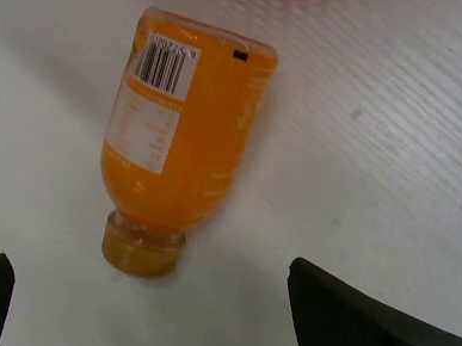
- Give an estimate of the overall length of the stubby orange bottle. I need it in inches. No need to be exact.
- 5 inches
- I'm about to grab the stubby orange bottle. How wide is it, in inches? No need to be exact.
- 2 inches
